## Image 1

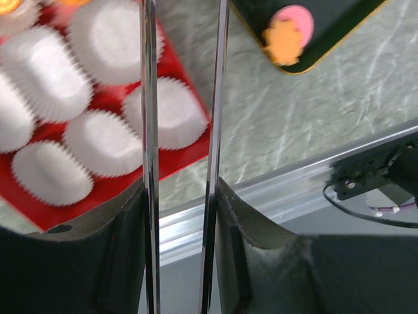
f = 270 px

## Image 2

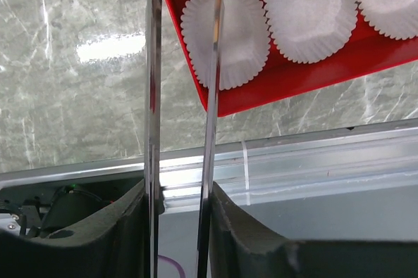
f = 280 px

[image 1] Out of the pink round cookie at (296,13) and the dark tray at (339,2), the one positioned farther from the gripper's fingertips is the dark tray.
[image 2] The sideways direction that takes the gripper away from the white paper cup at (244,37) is left.
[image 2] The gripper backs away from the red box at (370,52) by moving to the left.
